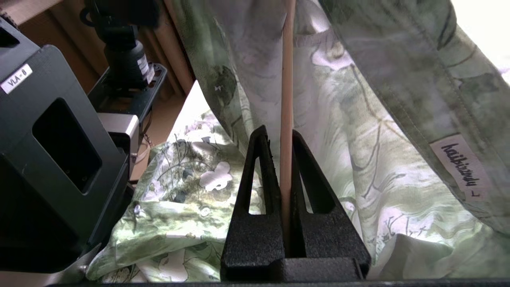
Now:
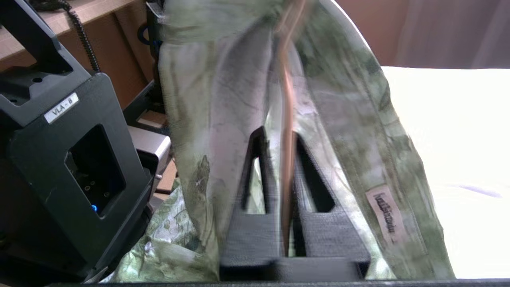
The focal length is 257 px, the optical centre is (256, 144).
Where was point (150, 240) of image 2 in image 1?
[138, 203]
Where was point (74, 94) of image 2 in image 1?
[26, 65]
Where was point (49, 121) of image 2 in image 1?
[7, 91]
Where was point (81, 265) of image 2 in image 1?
[74, 241]
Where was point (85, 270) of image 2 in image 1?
[80, 245]
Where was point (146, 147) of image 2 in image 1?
[115, 128]
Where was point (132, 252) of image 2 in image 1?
[123, 219]
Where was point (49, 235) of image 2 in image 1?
[35, 214]
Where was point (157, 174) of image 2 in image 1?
[131, 153]
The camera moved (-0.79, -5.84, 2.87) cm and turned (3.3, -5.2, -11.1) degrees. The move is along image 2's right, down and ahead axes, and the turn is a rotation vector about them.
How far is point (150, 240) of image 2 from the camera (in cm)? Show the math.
Match in image 1: (138, 203)
Lens distortion: small
Without the rotation = (138, 203) rotated by (-3.3, 5.2, 11.1) degrees = (154, 195)
Parallax in y = 195 - 240 = -45 px
Pixels from centre = 195 - 144 = 51 px
Depth = (focal length * move down - pixels from centre * move ahead) / parallax = (257 * (-5.84) - 51 * 2.87) / (-45) = (-1500.88 - 146.37) / (-45) = -1647.25 / (-45) = 36.6 cm
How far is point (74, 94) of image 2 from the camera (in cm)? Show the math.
Match in image 1: (26, 65)
Lens distortion: small
Without the rotation = (26, 65) rotated by (-3.3, 5.2, 11.1) degrees = (85, 49)
Parallax in y = 49 - 94 = -45 px
Pixels from centre = 49 - 144 = -95 px
Depth = (focal length * move down - pixels from centre * move ahead) / parallax = (257 * (-5.84) - (-95) * 2.87) / (-45) = (-1500.88 - (-272.65)) / (-45) = -1228.23 / (-45) = 27.3 cm
